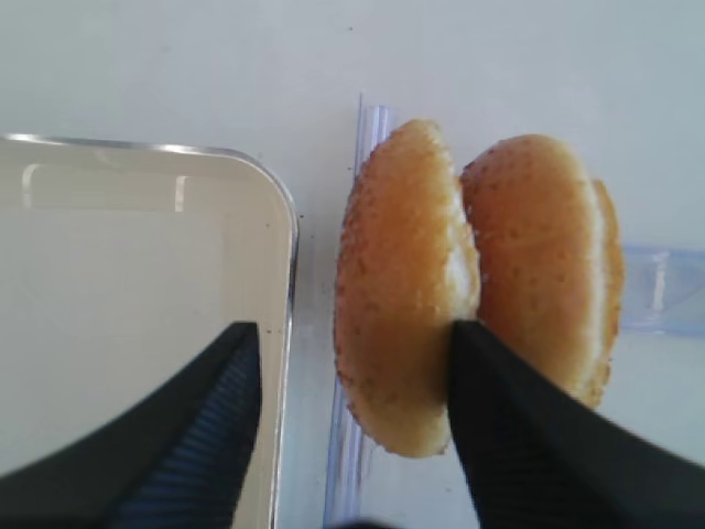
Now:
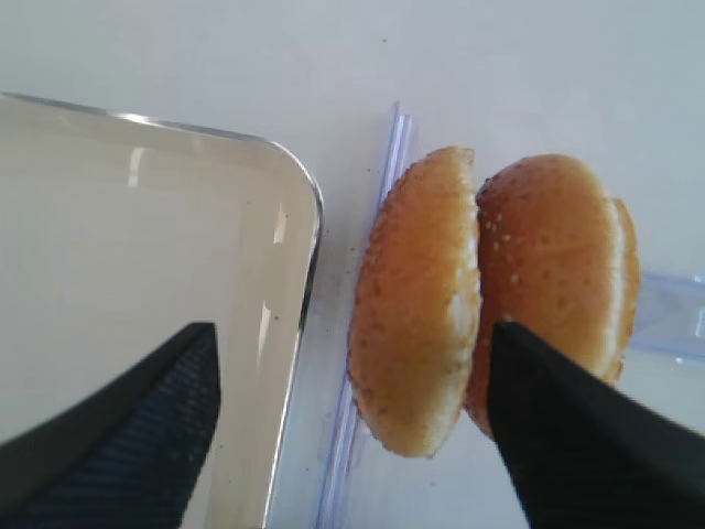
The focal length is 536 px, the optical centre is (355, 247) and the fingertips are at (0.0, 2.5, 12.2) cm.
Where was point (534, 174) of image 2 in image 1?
[505, 160]
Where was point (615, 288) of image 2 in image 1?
[593, 283]
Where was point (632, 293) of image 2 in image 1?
[616, 287]
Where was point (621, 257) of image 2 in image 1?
[600, 247]
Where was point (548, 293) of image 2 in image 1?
[518, 294]
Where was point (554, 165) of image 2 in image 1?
[526, 148]
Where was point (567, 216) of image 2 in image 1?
[538, 205]
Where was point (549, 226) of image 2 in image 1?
[518, 218]
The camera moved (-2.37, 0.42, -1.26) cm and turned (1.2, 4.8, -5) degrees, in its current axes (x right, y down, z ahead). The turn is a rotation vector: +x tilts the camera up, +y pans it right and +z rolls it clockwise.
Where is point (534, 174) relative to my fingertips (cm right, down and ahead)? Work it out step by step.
In image 1: (505, 160)
Lens distortion: small
With the camera's turn undone = (505, 160) rotated by (-1.2, -4.8, 5) degrees = (464, 184)
Disparity in x = 464 − 534 = -70 px
Pixels from centre = 464 − 355 = 109 px
Depth = (focal length × move right − pixels from centre × move ahead) / disparity = (536 × (-2.37) − 109 × (-1.26)) / (-70) = (-1270.32 − (-137.34)) / (-70) = -1132.98 / (-70) = 16.2 cm
Right of the camera = (x − centre x) × depth / focal length = (534 − 355) × 16.2 / 536 = 5.4 cm
Down from the camera = (y − centre y) × depth / focal length = (174 − 247) × 16.2 / 536 = -2.2 cm
Offset = (right, down, depth) − fingertips = (5.4, -2.2, 16.2) − (0.0, 2.5, 12.2) = (5.4, -4.7, 4.0) cm
Between the fingers? no
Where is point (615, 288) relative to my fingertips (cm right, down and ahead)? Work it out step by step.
In image 1: (593, 283)
Lens distortion: small
With the camera's turn undone = (593, 283) rotated by (-1.2, -4.8, 5) degrees = (537, 311)
Disparity in x = 537 − 615 = -78 px
Pixels from centre = 537 − 355 = 182 px
Depth = (focal length × move right − pixels from centre × move ahead) / disparity = (536 × (-2.37) − 182 × (-1.26)) / (-78) = (-1270.32 − (-229.32)) / (-78) = -1041 / (-78) = 13.3 cm
Right of the camera = (x − centre x) × depth / focal length = (615 − 355) × 13.3 / 536 = 6.5 cm
Down from the camera = (y − centre y) × depth / focal length = (288 − 247) × 13.3 / 536 = 1.0 cm
Offset = (right, down, depth) − fingertips = (6.5, 1.0, 13.3) − (0.0, 2.5, 12.2) = (6.5, -1.5, 1.1) cm
Between the fingers? no
